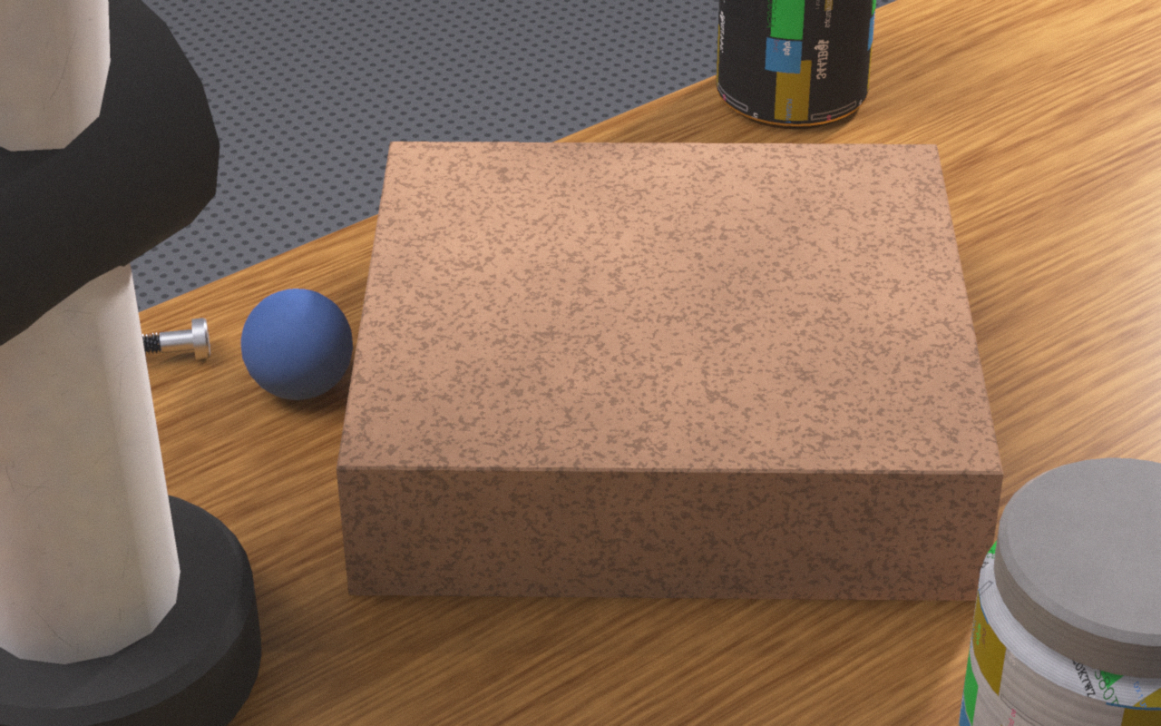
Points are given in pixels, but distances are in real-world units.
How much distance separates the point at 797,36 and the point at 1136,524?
15.36 inches

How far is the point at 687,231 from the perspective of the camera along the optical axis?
777 millimetres

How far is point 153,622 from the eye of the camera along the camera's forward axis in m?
0.649

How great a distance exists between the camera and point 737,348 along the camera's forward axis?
2.374ft

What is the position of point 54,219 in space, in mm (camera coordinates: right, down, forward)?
(-129, -35, 541)

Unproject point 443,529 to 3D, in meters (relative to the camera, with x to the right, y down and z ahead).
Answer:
(-0.043, 0.052, 0.692)

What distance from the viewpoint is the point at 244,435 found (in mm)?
776

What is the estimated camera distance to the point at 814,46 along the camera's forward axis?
90.6cm

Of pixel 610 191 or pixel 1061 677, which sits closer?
pixel 1061 677

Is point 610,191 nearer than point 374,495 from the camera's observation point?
No

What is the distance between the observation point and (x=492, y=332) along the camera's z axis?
28.80 inches

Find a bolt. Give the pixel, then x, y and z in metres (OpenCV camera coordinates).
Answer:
[181,340], at (-0.146, -0.008, 0.804)

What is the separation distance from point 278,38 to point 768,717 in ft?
6.925

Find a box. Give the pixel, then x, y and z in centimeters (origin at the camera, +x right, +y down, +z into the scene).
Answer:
[667,377], at (2.8, 0.5, 71.2)

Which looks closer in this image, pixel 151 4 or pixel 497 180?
pixel 497 180

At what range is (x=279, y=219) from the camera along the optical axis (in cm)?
236.5

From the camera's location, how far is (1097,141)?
92.6 cm

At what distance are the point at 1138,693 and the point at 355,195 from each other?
1.921 metres

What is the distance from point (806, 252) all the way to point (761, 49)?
0.563 feet
